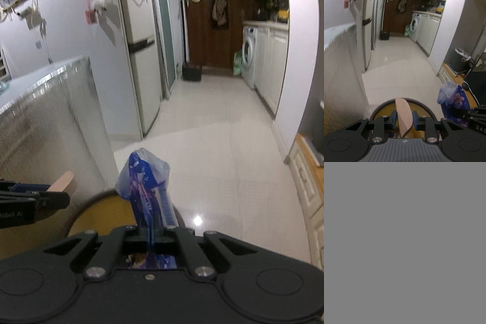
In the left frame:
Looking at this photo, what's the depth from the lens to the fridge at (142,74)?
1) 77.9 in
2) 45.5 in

2

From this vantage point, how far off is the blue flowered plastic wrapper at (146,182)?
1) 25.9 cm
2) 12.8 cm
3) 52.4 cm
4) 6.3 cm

2

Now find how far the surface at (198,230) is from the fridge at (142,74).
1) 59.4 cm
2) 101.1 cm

2

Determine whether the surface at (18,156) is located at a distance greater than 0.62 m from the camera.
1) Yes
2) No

2

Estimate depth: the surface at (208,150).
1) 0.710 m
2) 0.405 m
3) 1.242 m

3

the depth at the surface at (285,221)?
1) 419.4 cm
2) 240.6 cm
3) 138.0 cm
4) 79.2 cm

4

